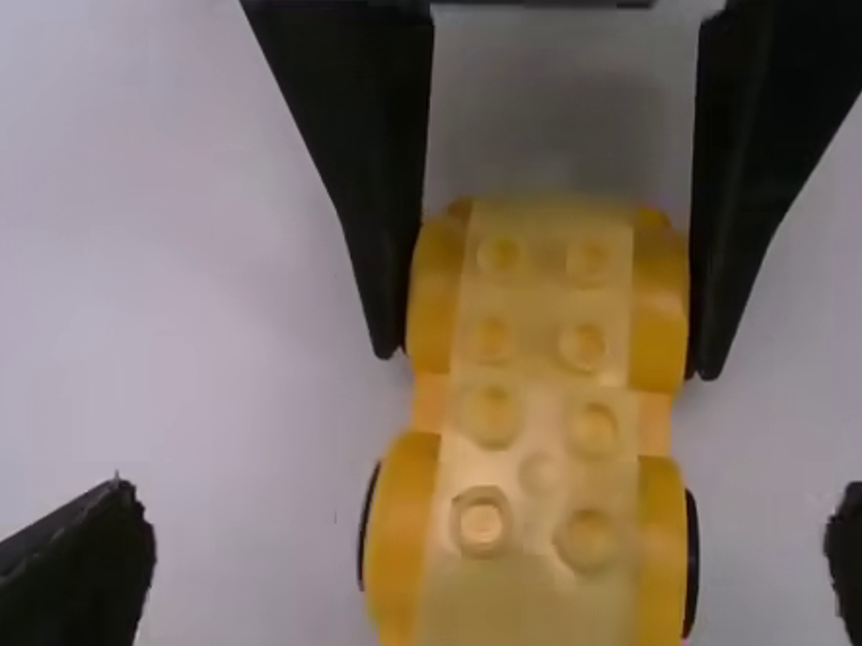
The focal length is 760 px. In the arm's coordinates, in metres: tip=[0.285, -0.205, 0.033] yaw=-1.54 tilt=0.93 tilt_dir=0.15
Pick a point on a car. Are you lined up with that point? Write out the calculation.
Car: at (539, 421)
Where the gripper would land if it went straight down: (510, 549)
Offset right in the picture ≈ 0.006 m
Offset up in the picture ≈ 0.021 m
Picture right, in the arm's axes = (cos(yaw), sin(yaw)) = (cos(-1.54), sin(-1.54)) = (0.031, -1.000)
Picture up, in the arm's axes = (-sin(yaw), cos(yaw)) = (1.000, 0.031)
Move = offset right · picture right + offset up · picture up = 0.006 · (0.031, -1.000) + 0.021 · (1.000, 0.031) = (0.021, -0.005) m
New position = tip + move = (0.285, -0.205) + (0.021, -0.005) = (0.306, -0.210) m
Length of the move = √(0.021² + (-0.005)²) = 0.022 m
Lined up (within 0.02 m)? 0.022 ≥ 0.02, so no
